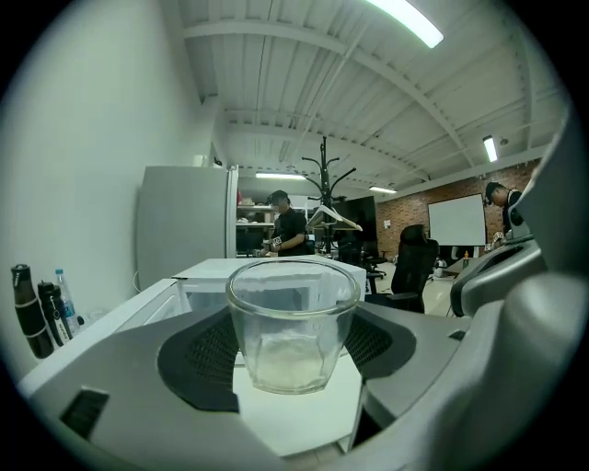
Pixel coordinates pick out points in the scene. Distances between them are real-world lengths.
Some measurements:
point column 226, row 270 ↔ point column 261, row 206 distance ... 3.141 meters
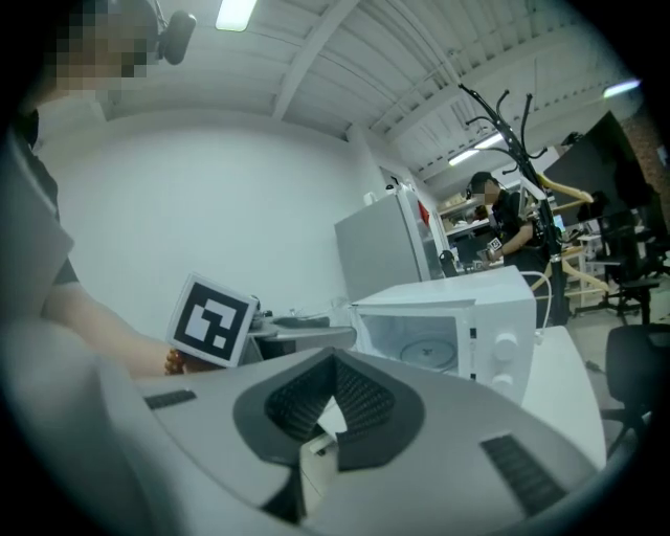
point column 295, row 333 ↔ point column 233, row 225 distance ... 0.937 meters
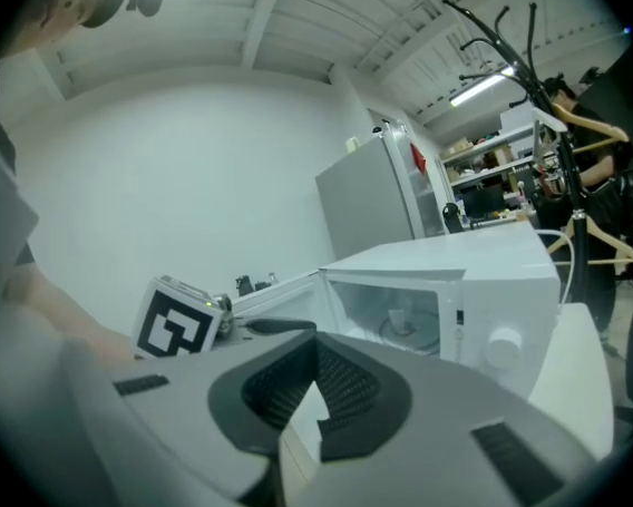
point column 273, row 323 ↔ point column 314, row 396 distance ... 0.222 meters
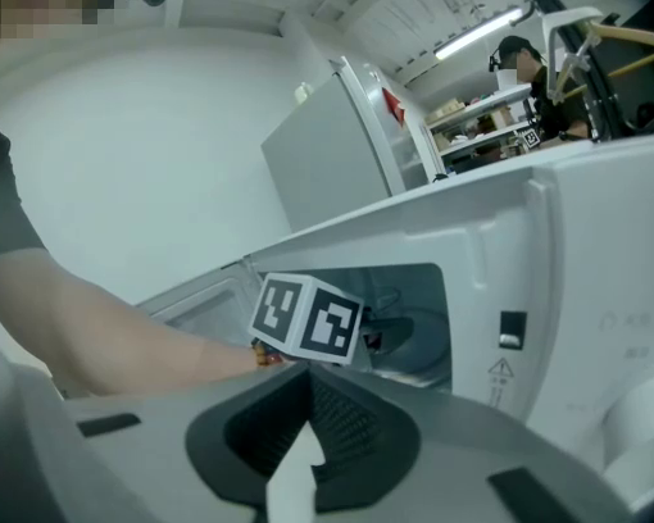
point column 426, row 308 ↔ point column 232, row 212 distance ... 0.839 meters
